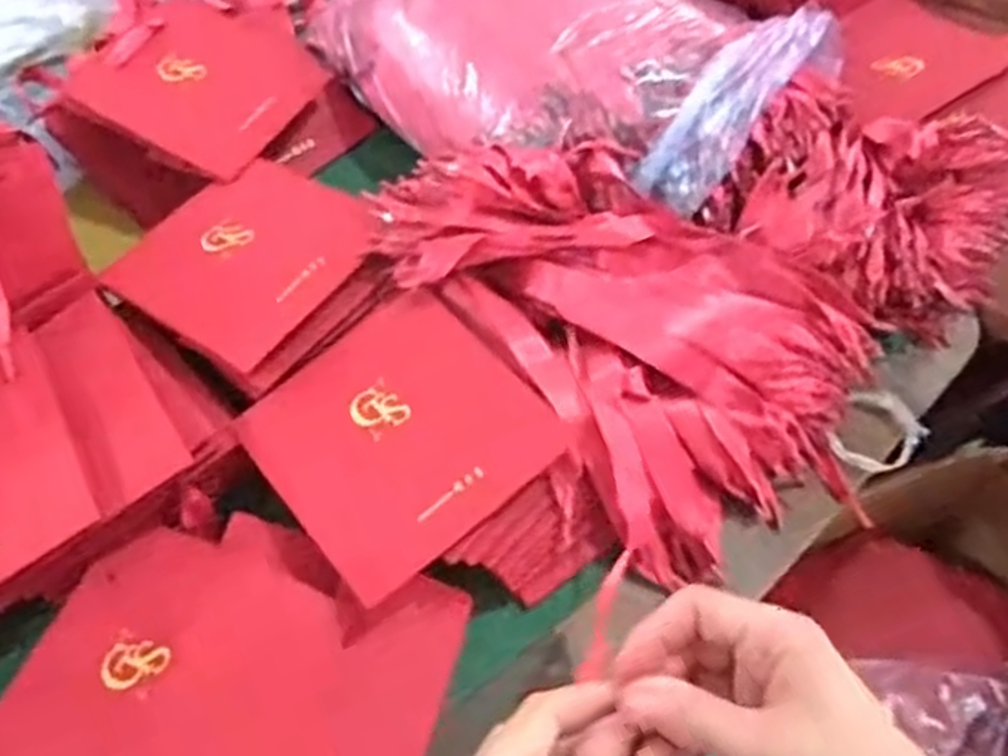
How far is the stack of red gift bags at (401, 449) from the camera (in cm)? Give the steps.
Edges: (295, 520), (504, 361)
Physical size ≈ 14.6 cm
Apparent size = √((504 - 295)² + (520 - 361)²) = 263 px
Focal length ≈ 960 px
Distance from the camera = focal length · physical size / apparent size = 960 · 14.6 / 263 = 53.3 cm
